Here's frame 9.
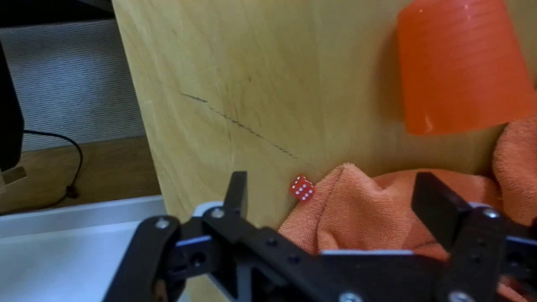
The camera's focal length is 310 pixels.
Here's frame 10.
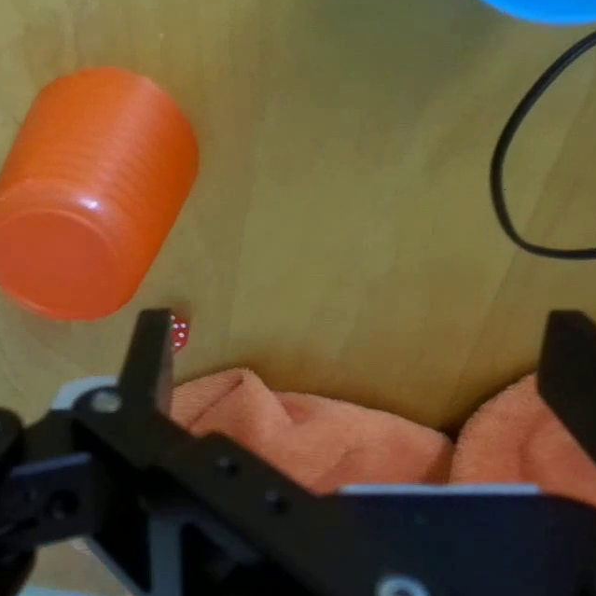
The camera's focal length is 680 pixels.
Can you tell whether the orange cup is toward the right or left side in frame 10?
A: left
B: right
A
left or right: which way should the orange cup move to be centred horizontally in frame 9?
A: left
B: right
A
